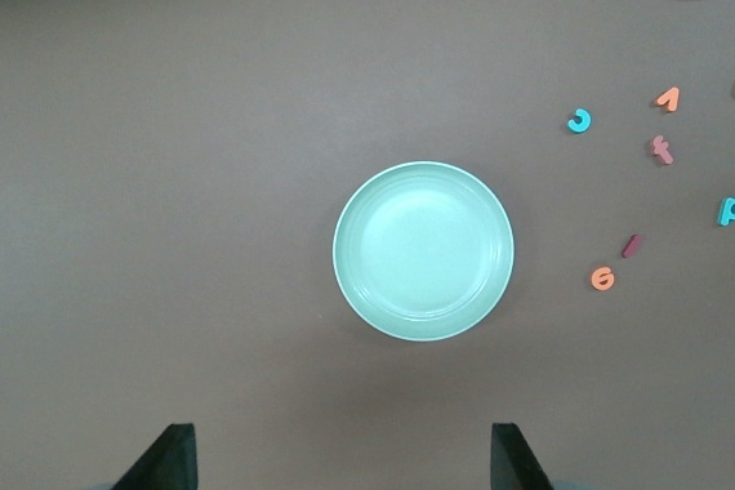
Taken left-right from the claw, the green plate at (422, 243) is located 61 mm to the right.
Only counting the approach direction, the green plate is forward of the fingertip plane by 402 mm.
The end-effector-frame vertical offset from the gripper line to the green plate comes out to 30 mm up.
